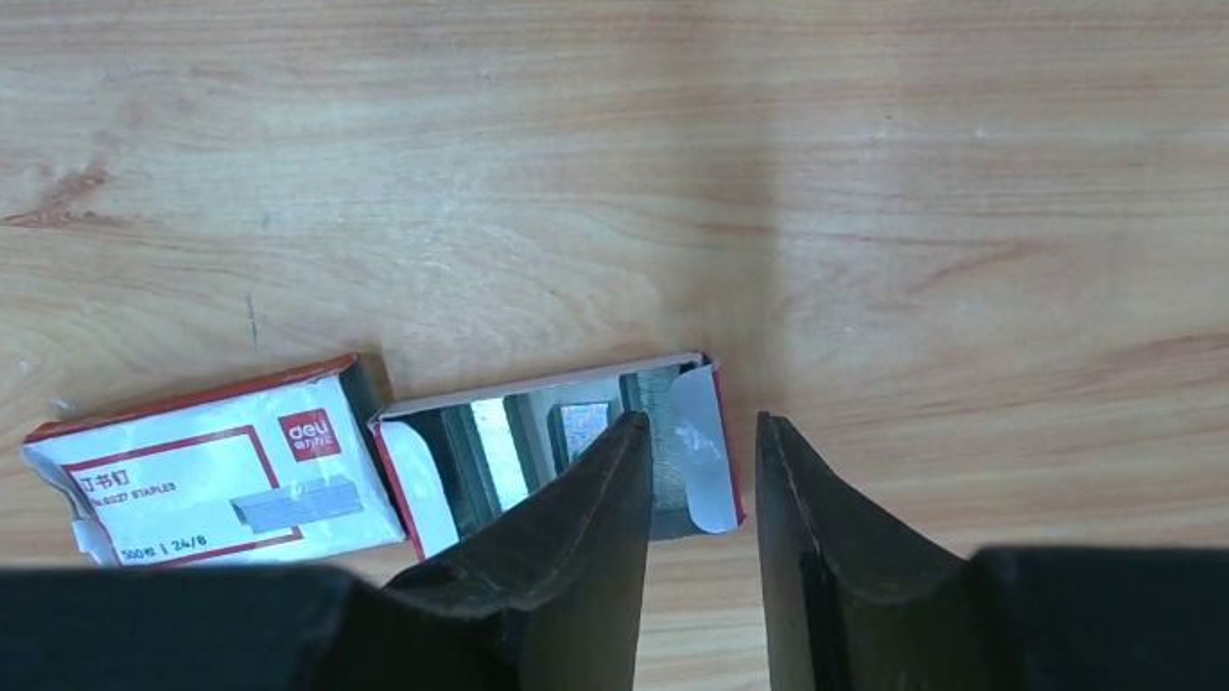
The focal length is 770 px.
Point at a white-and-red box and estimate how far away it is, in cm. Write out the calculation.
Location: (223, 474)
Opposite edges: (73, 516), (369, 448)
Span in the image = √((369 - 73)² + (516 - 448)²) = 304 px
Actual span ≈ 6.3 cm
Distance = focal length × actual span / span in the image = 770 × 6.3 / 304 = 16.0 cm
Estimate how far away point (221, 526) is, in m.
0.158
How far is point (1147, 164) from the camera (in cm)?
14.9
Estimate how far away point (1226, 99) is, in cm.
14.5
